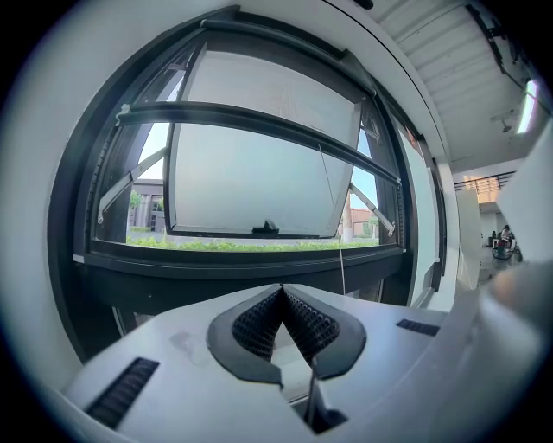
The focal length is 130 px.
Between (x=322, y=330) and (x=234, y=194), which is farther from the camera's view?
(x=234, y=194)

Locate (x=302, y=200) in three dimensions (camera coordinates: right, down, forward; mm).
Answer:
(108, -94, 591)

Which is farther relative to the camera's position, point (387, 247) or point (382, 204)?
point (382, 204)

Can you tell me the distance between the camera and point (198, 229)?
458 millimetres

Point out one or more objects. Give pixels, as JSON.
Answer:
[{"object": "bar", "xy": [258, 120]}, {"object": "cord", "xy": [341, 261]}]

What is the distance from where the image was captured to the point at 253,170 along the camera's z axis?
480 mm

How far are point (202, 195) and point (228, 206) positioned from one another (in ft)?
0.348

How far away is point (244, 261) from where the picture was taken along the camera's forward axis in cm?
17.7

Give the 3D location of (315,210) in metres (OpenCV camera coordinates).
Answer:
(0.181, -0.049, 0.632)

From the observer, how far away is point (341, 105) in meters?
0.499

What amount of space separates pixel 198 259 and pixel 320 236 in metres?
0.603

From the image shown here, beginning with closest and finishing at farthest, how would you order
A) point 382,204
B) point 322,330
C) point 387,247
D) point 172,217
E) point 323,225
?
point 322,330 → point 387,247 → point 172,217 → point 382,204 → point 323,225

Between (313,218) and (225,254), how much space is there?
53.2 centimetres

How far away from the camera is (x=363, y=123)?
0.509 metres

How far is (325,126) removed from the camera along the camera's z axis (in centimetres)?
51.3

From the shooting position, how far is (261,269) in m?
0.172

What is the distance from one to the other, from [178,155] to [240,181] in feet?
0.825

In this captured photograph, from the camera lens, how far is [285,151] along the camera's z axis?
49.8 centimetres
